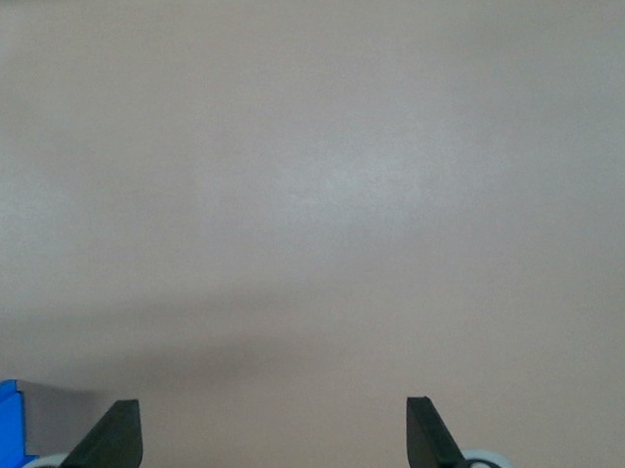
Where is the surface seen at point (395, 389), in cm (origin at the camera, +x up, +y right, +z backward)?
(-23.2, 12.4, -67.2)

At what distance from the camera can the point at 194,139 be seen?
65.4cm

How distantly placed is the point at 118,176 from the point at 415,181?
1.419 feet

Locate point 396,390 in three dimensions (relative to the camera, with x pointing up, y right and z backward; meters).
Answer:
(-0.234, 0.125, -0.672)

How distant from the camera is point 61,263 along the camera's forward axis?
651 millimetres

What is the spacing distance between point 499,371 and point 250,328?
1.240ft

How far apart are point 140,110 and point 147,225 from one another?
16.8 cm

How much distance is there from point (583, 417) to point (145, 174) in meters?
0.750

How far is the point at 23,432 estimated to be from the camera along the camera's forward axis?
65.1 centimetres

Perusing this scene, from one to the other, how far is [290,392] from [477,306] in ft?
1.005

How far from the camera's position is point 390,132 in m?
0.663

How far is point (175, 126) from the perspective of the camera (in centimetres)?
65.3

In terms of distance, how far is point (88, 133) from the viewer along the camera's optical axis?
2.127 feet

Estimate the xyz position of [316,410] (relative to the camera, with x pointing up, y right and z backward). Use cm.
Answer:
(-26.3, 0.5, -66.9)

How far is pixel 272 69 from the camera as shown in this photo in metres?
0.655

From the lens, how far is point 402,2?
0.660 m

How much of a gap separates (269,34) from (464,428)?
652mm

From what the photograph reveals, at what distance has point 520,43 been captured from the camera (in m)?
0.667
